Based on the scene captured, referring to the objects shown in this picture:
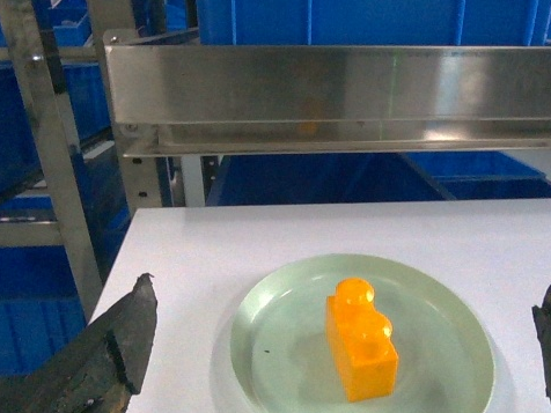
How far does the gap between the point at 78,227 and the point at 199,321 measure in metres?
0.327

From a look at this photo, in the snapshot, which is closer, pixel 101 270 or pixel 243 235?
pixel 243 235

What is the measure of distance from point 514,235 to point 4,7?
563 mm

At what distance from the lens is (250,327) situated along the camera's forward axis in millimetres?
342

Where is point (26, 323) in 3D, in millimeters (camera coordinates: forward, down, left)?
(814, 198, 420)

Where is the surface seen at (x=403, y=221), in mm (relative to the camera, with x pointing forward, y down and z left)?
(474, 16, -131)

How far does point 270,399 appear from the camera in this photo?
0.294 metres

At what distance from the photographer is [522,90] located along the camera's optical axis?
16.38 inches

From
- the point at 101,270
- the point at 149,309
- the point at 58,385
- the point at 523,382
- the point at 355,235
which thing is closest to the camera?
the point at 58,385

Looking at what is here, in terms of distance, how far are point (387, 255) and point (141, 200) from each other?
0.332 m

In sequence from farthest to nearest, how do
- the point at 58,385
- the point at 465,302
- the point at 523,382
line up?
the point at 465,302 → the point at 523,382 → the point at 58,385

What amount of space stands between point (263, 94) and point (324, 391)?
25.0 cm

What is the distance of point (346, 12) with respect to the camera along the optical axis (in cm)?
39.2

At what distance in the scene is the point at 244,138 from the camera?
441 mm

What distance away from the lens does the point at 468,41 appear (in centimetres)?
40.4

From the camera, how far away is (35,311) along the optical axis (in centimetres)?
80.3

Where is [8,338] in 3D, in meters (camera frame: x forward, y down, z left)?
(0.826, 0.226, 0.455)

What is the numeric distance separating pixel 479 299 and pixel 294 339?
0.522 ft

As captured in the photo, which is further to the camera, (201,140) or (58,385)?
(201,140)

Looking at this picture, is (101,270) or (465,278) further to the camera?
(101,270)

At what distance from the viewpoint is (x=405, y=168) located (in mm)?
807

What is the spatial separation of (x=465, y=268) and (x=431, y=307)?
0.071 meters

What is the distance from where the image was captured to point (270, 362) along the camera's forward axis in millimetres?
320
